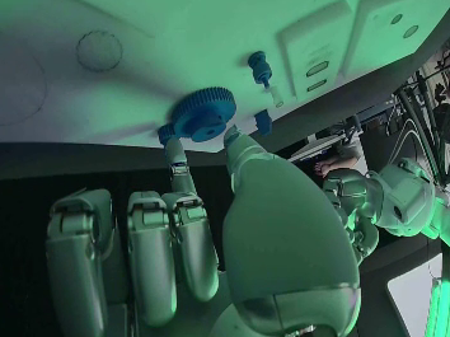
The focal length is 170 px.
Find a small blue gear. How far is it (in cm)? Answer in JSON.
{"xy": [204, 115], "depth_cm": 13.8}
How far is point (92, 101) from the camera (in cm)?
8.7
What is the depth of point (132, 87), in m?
0.10
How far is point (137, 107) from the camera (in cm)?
11.6
